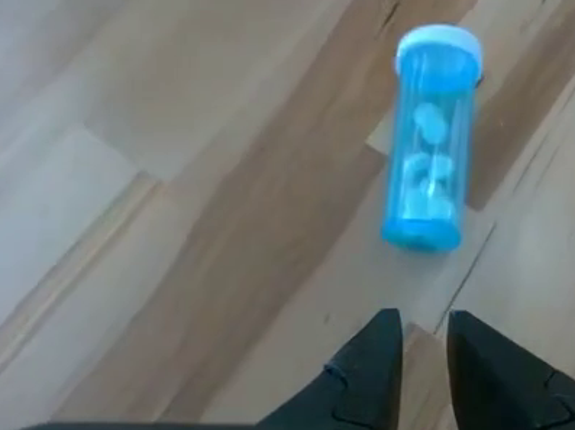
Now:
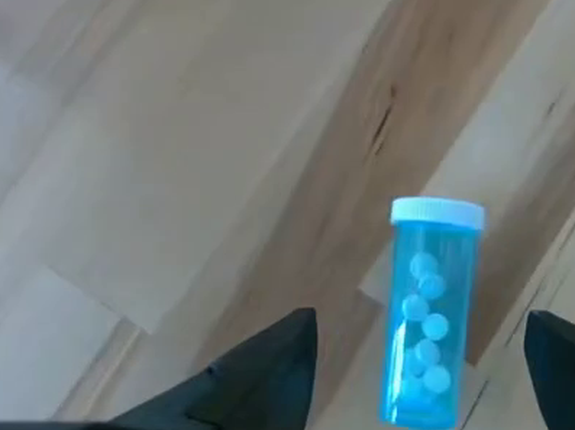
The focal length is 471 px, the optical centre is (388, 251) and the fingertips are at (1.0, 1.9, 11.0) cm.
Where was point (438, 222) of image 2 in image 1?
[442, 43]
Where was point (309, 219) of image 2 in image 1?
[322, 86]
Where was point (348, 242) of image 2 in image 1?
[357, 104]
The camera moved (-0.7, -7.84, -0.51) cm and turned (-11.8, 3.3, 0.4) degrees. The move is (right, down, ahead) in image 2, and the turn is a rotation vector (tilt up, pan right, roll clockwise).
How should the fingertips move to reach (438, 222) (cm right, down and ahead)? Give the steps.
Same point in image 1: (442, 43)
Lens distortion: small
Corrected for the turn = (442, 43) rotated by (11.8, -3.3, -0.4) degrees = (418, -85)
Disparity in y = -85 - 222 = -307 px
Pixels from centre = -85 - 251 = -336 px
Depth = (focal length * move down - pixels from centre * move ahead) / disparity = (471 * (-7.84) - (-336) * (-0.51)) / (-307) = (-3692.64 - 171.36) / (-307) = -3864 / (-307) = 12.6 cm
Right of the camera = (x - centre x) * depth / focal length = (438 - 388) * 12.6 / 471 = 1.3 cm
Down from the camera = (y - centre y) * depth / focal length = (222 - 251) * 12.6 / 471 = -0.8 cm
From the fingertips = (right, down, depth) - fingertips = (1.3, -0.8, 12.6) - (1.0, 1.9, 11.0) = (0.3, -2.7, 1.6) cm
Between the fingers? no
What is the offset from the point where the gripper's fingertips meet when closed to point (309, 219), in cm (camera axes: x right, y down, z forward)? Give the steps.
Same point in image 1: (322, 86)
Lens distortion: small
Corrected for the turn = (322, 86) rotated by (11.8, -3.3, -0.4) degrees = (284, -35)
Disparity in y = -35 - 219 = -254 px
Pixels from centre = -35 - 251 = -286 px
Depth = (focal length * move down - pixels from centre * move ahead) / disparity = (471 * (-7.84) - (-286) * (-0.51)) / (-254) = (-3692.64 - 145.86) / (-254) = -3838.5 / (-254) = 15.1 cm
Right of the camera = (x - centre x) * depth / focal length = (309 - 388) * 15.1 / 471 = -2.5 cm
Down from the camera = (y - centre y) * depth / focal length = (219 - 251) * 15.1 / 471 = -1.0 cm
From the fingertips = (right, down, depth) - fingertips = (-2.5, -1.0, 15.1) - (1.0, 1.9, 11.0) = (-3.5, -2.9, 4.1) cm
Between the fingers? no
